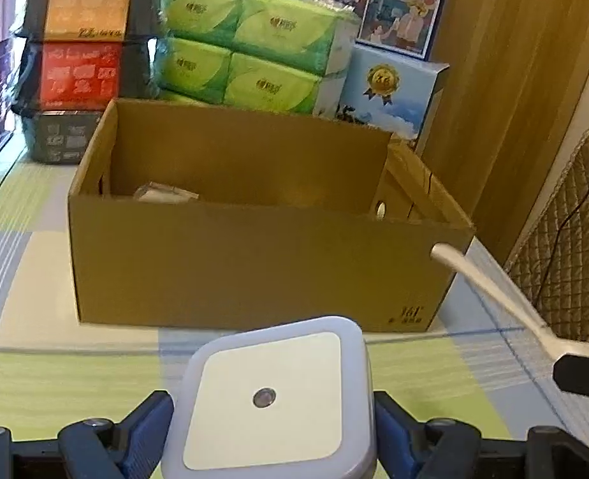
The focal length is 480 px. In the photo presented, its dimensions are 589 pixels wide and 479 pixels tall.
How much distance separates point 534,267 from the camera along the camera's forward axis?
98.3 cm

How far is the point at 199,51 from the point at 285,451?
1.947 ft

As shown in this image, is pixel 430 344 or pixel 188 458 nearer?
pixel 188 458

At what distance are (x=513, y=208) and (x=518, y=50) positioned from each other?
0.401 meters

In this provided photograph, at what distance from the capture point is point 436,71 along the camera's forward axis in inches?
24.31

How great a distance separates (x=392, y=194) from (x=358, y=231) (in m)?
0.200

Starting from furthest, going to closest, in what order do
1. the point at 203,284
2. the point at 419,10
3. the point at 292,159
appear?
the point at 419,10
the point at 292,159
the point at 203,284

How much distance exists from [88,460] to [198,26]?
616 millimetres

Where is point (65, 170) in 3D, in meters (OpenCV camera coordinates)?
(-0.302, -0.097, 0.574)

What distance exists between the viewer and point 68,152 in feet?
1.890

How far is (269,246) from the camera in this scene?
0.361 metres

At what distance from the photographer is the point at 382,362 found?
0.419 metres

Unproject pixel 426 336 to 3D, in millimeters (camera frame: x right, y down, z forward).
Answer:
(135, 96, 462)

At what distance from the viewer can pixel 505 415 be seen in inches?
15.37

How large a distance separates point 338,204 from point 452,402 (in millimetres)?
296

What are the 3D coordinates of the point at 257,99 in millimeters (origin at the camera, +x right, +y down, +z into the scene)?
(-46, -184, 600)

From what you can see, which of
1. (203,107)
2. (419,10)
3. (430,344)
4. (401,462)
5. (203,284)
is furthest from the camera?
(419,10)

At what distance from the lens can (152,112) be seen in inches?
19.16

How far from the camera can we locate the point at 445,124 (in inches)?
34.21

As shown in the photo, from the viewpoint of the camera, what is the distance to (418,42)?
2.093 feet

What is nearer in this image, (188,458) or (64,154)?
(188,458)

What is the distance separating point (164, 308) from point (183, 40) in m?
0.406

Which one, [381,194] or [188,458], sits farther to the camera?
[381,194]
